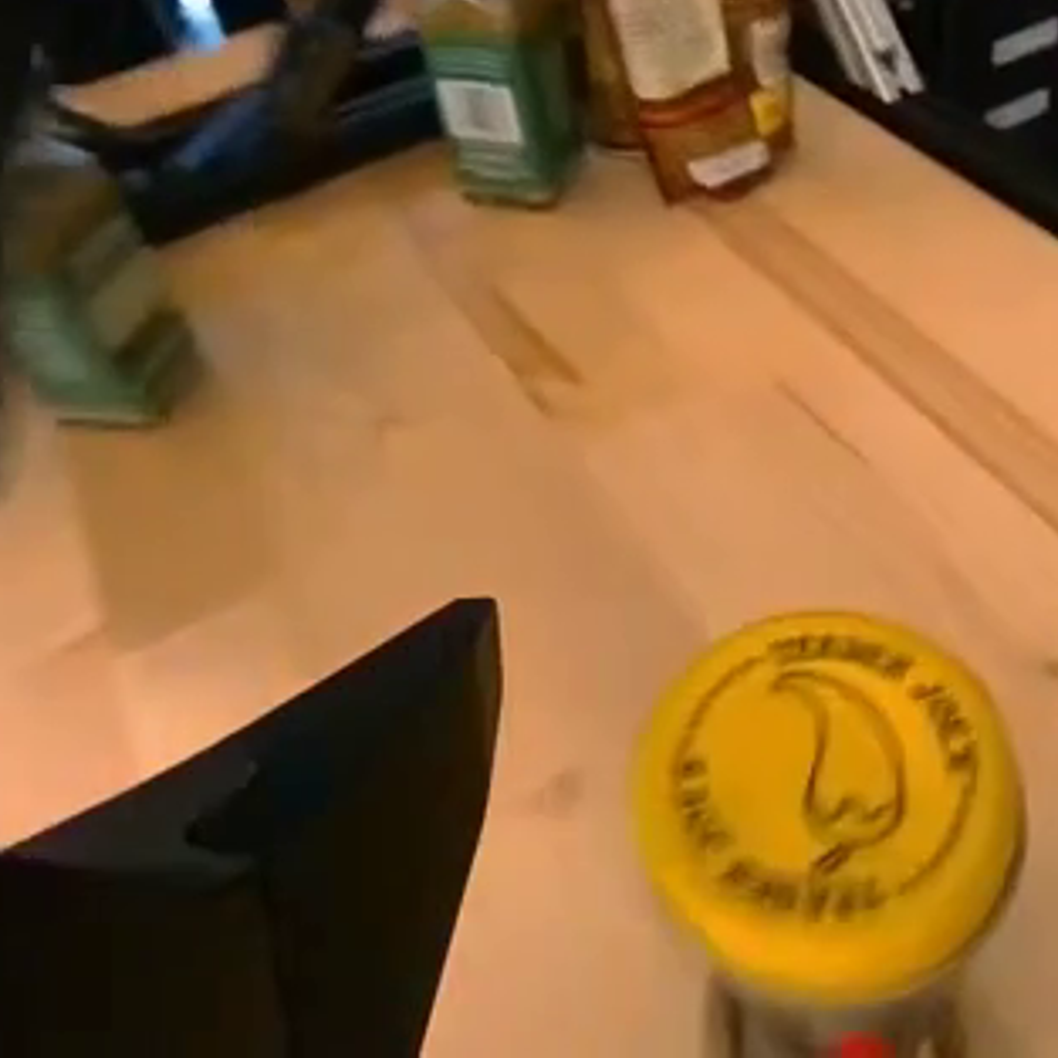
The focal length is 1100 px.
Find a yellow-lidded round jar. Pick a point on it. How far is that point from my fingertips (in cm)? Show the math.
Where the fingertips would meet: at (763, 652), depth ≈ 11.0 cm
Yellow-lidded round jar: at (829, 806), depth ≈ 13.1 cm
Forward = object depth - fingertip depth = 13.1 - 11.0 = 2.1 cm
Right of the fingertips ≈ 1.0 cm
Down from the fingertips ≈ 2.2 cm
Distance = √(forward² + right² + down²) = √(2.1² + 1.0² + 2.2²) = 3.2 cm
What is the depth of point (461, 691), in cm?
8.9
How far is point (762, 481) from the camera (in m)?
0.315
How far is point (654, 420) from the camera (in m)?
0.338
